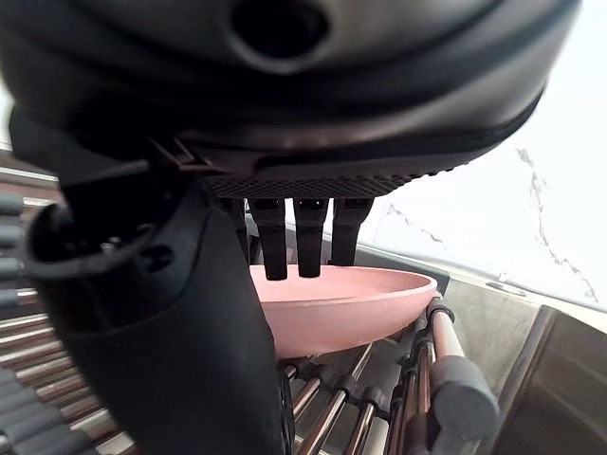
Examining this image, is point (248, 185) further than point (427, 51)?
Yes

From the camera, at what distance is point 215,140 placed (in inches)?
2.00

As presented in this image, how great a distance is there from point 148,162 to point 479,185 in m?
0.39

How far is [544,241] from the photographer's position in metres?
0.32

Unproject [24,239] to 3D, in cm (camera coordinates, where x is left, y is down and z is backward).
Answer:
(4.2, 0.0, -4.3)

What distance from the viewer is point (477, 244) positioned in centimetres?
35.8

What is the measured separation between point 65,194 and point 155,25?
29 mm

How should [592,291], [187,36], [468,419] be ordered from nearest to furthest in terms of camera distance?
[187,36] → [468,419] → [592,291]

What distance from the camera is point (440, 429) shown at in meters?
0.07

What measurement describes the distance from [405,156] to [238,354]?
5.2 centimetres

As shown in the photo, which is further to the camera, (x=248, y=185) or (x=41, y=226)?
(x=248, y=185)

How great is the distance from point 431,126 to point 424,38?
0.050ft

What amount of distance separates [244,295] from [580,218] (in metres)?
0.40

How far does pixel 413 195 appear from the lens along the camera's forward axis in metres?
0.39

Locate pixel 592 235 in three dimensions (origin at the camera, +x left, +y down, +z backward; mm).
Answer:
(-310, -2, -303)

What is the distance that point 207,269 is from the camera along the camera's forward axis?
5.0cm

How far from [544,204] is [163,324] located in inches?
16.05

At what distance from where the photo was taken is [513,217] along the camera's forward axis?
338 millimetres

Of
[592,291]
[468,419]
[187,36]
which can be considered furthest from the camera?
[592,291]

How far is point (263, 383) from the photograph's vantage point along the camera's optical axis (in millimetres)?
66

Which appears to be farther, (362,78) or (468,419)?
(468,419)

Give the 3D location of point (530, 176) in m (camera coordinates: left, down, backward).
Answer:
(-0.261, -0.070, -0.327)

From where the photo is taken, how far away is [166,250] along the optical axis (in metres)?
0.04
